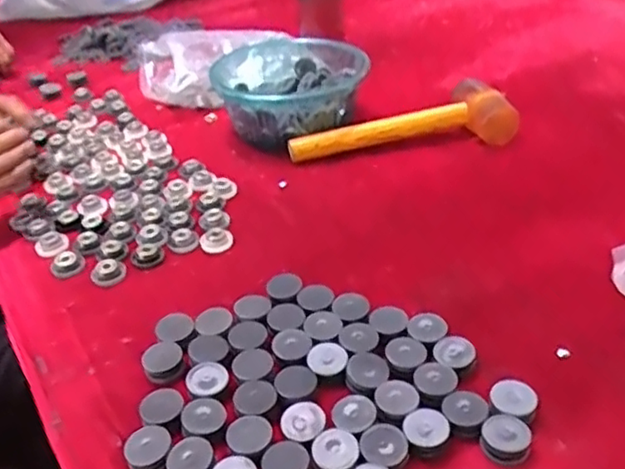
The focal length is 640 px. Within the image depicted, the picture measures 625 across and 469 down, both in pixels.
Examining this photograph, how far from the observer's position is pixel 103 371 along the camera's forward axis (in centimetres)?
54.0

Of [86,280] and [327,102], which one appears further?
[327,102]

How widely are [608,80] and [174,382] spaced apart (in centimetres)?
79.3

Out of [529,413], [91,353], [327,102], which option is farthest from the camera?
[327,102]

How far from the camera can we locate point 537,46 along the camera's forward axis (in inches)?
43.08

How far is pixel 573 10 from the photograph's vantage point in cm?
123.9

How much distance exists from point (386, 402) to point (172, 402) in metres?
0.164

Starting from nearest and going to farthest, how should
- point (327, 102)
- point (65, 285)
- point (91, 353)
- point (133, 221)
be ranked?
point (91, 353)
point (65, 285)
point (133, 221)
point (327, 102)

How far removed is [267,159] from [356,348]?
0.365 meters

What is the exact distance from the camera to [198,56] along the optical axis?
3.327ft

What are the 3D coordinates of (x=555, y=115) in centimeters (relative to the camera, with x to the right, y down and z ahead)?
(33.1, -16.3, 87.8)

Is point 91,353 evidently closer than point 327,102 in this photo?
Yes

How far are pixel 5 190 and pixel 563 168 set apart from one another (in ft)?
2.110

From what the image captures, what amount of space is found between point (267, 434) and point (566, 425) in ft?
0.723

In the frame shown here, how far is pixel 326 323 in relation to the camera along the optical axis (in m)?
0.559

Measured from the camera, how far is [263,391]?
502mm

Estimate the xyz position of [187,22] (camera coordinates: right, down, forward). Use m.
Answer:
(-0.267, -0.451, 1.374)

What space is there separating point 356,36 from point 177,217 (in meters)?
0.567

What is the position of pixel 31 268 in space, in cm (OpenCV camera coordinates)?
(-28.9, 3.5, 66.2)

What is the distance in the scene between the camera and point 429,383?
0.497m

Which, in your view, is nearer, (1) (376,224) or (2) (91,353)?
(2) (91,353)

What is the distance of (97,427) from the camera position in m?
0.494

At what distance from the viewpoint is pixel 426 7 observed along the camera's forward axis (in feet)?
4.311
